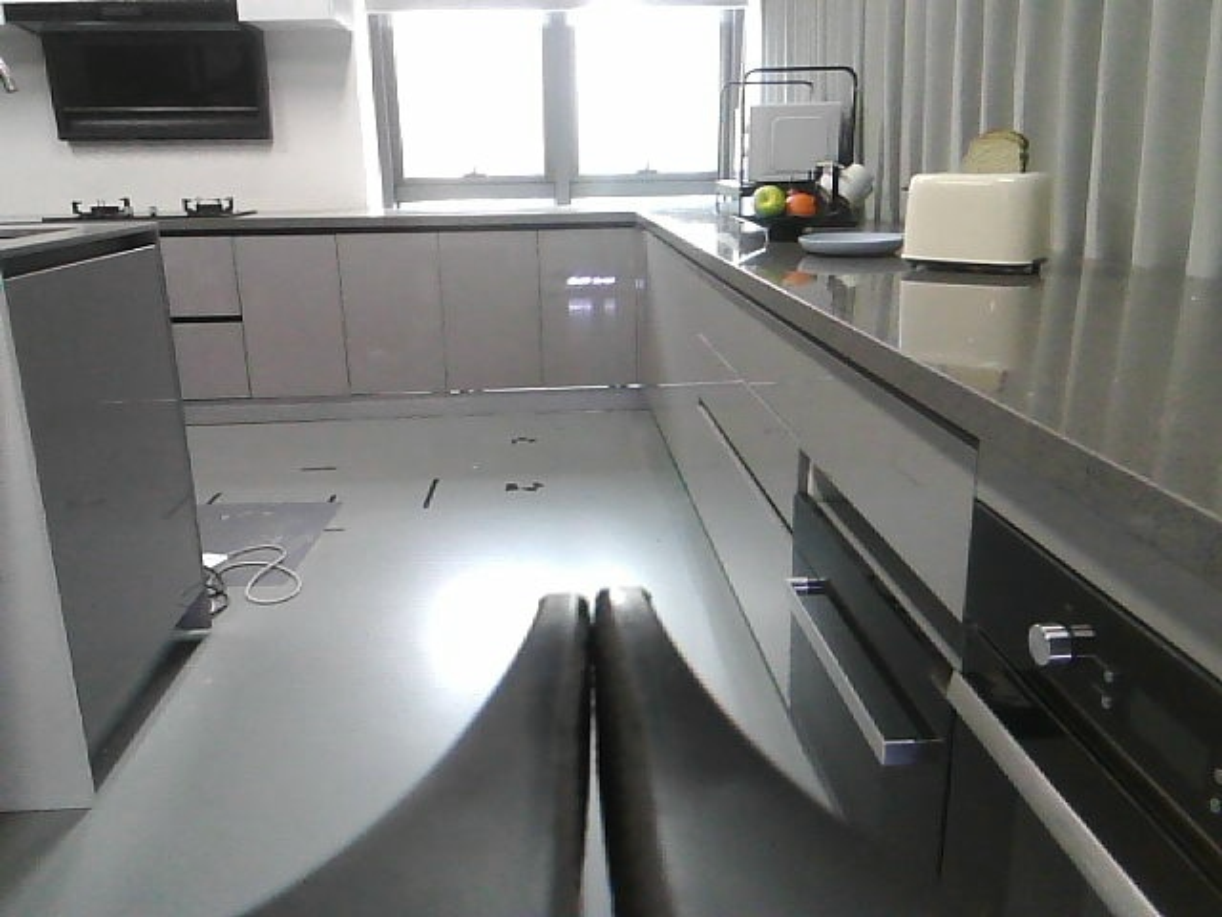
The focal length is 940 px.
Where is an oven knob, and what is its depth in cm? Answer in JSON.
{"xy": [1054, 644], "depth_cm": 71.4}
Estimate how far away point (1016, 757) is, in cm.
75.1
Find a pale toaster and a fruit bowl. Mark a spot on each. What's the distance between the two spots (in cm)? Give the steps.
Pale toaster: pixel (974, 214), depth ≈ 153.3 cm
Fruit bowl: pixel (793, 203), depth ≈ 224.1 cm
Gap across the image ≈ 22.7 cm
Depth gap = 224.1 - 153.3 = 70.8 cm
Distance = √(gap across the image² + depth gap²) = √(22.7² + 70.8²) = 74.4 cm
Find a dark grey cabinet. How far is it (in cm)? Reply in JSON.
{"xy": [86, 497], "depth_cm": 159.0}
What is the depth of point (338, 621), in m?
2.155
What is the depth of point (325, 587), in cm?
233.1
